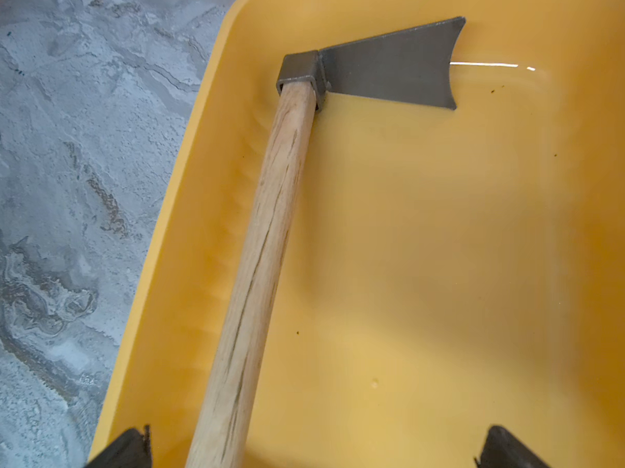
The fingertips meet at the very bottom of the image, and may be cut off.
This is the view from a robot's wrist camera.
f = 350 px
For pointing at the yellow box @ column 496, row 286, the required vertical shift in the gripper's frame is down.
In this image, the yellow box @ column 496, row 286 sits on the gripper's right.
